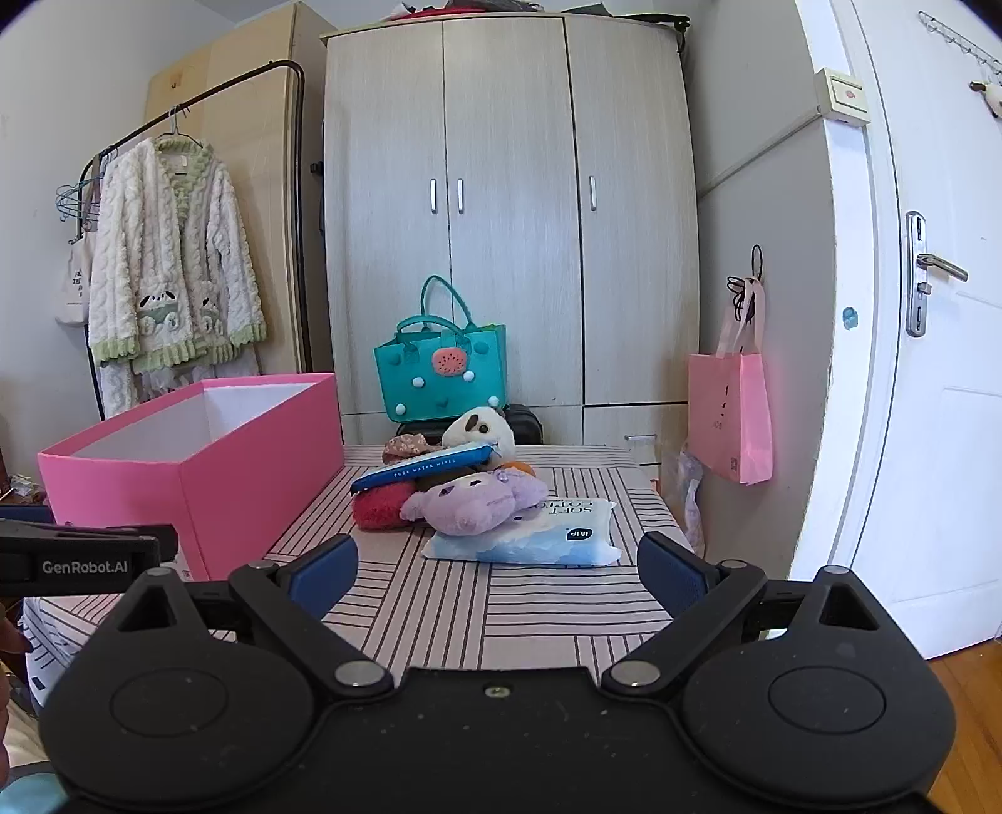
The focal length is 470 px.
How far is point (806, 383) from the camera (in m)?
0.699
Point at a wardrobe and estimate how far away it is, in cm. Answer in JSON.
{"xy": [513, 156], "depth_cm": 110.4}
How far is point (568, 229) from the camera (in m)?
1.166
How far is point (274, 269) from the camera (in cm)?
128.6
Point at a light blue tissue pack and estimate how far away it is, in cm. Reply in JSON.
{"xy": [562, 530], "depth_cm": 34.1}
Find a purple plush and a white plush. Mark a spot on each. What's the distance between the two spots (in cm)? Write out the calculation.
Purple plush: at (471, 504), depth ≈ 31.6 cm
White plush: at (481, 422), depth ≈ 46.6 cm
Offset across the image ≈ 6.0 cm
Depth offset = 46.6 − 31.6 = 15.0 cm
Straight-line distance = √(offset across the image² + depth offset²) = √(6.0² + 15.0²) = 16.2 cm
